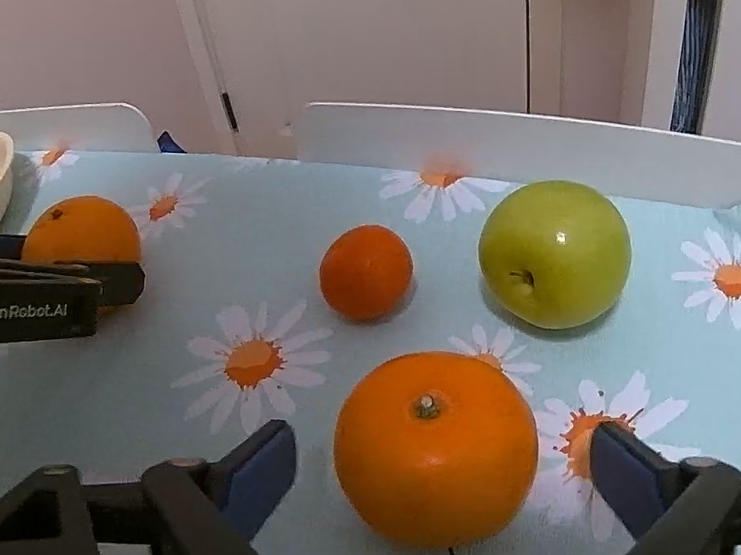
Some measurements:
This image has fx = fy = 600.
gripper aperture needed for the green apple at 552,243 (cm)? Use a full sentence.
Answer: The span of the green apple at 552,243 from edge to edge is 5.5 cm.
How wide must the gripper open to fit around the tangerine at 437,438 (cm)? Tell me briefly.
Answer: Measured across, the tangerine at 437,438 comes to 5.6 cm.
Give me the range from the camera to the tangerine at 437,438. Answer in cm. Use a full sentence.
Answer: From where the picture was taken, the tangerine at 437,438 is about 15.0 cm away.
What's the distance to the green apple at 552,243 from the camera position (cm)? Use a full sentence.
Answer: Judging by eye, the green apple at 552,243 is 19.7 cm from the camera.
